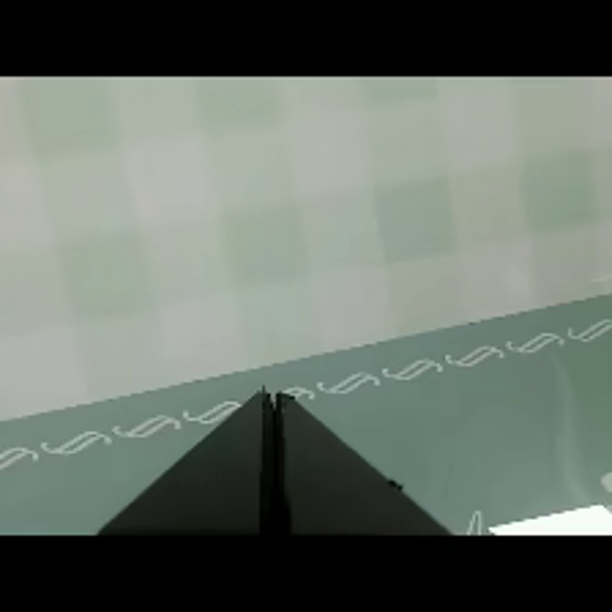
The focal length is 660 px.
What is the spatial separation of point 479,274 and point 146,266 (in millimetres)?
172

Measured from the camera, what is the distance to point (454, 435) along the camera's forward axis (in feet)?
1.162

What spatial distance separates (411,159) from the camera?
0.333 meters

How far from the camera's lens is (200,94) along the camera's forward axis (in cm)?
31.2

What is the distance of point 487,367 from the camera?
0.352 metres

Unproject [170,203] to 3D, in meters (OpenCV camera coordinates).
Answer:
(-0.055, -0.055, 0.316)

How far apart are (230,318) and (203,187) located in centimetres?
6.6

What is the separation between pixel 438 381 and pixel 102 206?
0.633 feet

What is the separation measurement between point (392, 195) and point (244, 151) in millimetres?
78

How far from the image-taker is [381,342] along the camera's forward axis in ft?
1.120

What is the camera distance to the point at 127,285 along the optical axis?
0.318 m

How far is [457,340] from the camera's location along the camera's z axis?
1.141 ft

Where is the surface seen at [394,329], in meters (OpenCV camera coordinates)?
(0.057, 0.007, 0.342)

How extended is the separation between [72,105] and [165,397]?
0.478ft

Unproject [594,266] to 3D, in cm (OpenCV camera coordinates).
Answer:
(16.7, -2.7, 35.5)

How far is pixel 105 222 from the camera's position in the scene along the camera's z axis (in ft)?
1.026

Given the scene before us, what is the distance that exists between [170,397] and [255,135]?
13.6 centimetres

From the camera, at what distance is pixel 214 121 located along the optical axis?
31.5 cm
